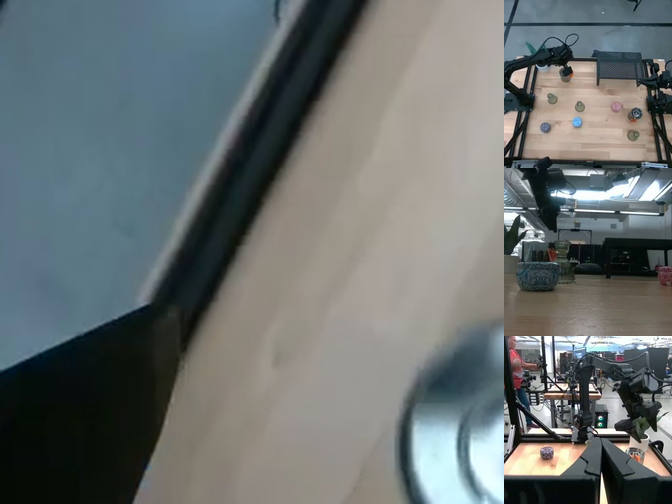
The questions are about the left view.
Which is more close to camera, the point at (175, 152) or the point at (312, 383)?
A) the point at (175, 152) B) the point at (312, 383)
B
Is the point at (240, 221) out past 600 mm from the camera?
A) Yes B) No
B
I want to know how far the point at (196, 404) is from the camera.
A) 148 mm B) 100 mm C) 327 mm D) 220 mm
C
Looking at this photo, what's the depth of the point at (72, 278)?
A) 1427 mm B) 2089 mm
A
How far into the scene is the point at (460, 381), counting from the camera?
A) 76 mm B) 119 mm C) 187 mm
C
